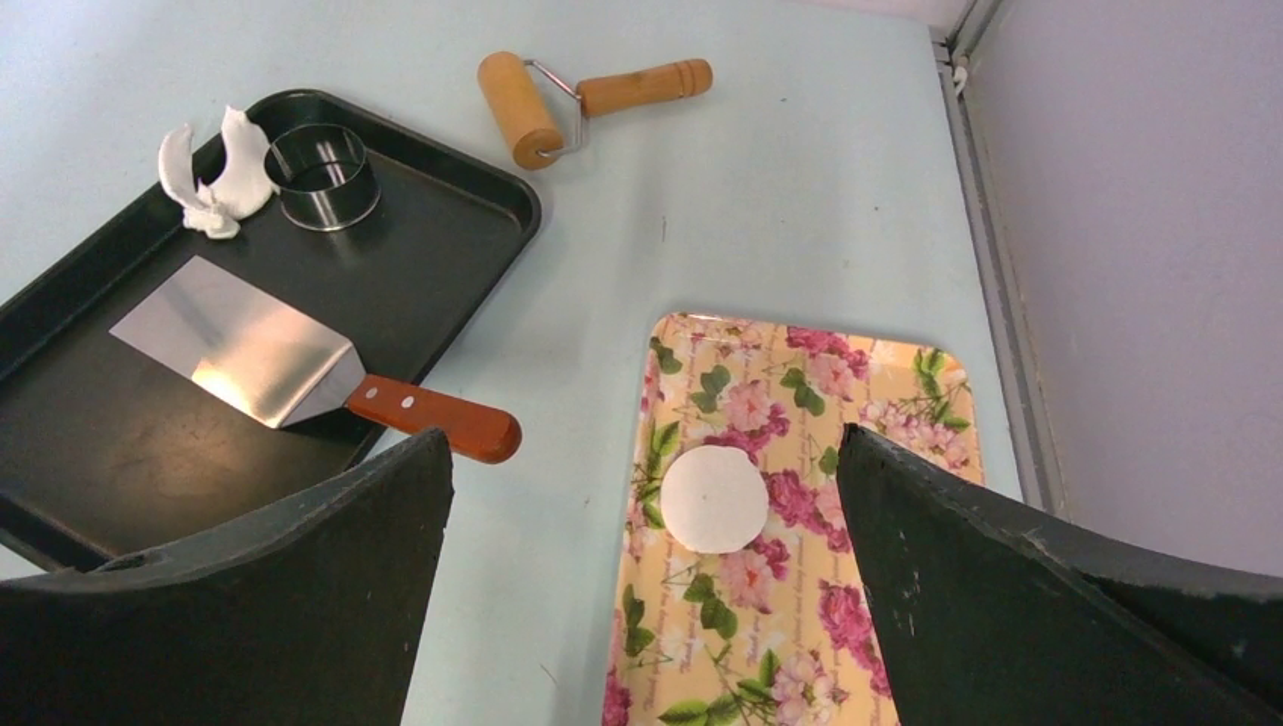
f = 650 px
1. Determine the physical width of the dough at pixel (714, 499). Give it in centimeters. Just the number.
6.4
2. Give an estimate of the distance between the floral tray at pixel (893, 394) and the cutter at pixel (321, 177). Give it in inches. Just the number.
17.3
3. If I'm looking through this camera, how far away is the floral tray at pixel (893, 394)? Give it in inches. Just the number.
17.1
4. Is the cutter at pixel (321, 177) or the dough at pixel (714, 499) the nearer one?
dough
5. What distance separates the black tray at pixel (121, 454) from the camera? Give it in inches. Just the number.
14.7
